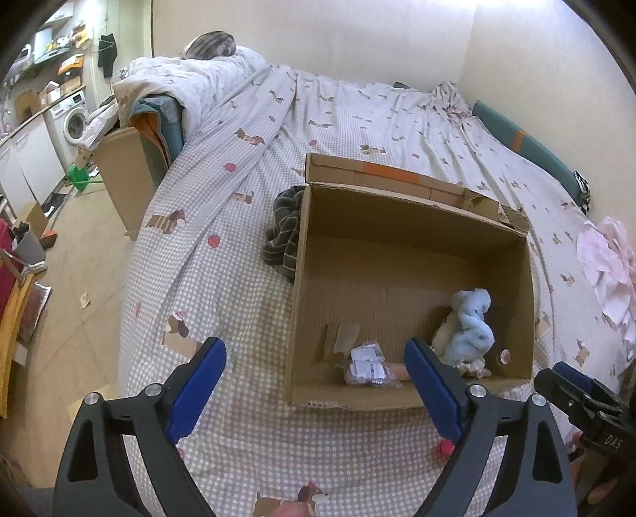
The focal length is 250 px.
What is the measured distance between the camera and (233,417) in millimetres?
206

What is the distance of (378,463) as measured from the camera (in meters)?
0.19

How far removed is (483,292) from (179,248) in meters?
0.42

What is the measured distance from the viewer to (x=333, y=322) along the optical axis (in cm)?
27.9

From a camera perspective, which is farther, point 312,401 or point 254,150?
point 254,150

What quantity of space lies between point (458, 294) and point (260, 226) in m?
0.30

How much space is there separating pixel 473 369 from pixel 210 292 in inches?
13.53

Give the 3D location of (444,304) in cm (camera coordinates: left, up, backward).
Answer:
(-17.5, -4.6, -29.9)

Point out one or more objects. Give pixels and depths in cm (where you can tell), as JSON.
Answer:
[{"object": "small clear packet", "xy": [368, 364]}, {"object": "open cardboard box", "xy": [302, 278]}, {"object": "rumpled duvet", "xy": [191, 80], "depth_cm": 36.9}, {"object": "dark striped garment", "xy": [284, 235], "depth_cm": 31.6}, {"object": "pink-white cloth", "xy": [608, 263]}, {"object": "fluffy light-blue plush", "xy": [473, 318], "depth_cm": 22.3}]

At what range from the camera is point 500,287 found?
10.66 inches

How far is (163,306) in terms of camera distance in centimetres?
26.6

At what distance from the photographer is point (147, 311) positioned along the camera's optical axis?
0.27 meters

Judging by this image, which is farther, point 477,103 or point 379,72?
point 379,72

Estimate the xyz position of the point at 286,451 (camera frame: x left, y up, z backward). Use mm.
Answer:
(29, -182, -197)

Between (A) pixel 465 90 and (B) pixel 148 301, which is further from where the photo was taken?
(A) pixel 465 90

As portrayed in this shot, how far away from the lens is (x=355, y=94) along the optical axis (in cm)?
87.0

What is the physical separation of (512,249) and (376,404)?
0.27 m

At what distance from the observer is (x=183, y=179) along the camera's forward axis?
0.39 m
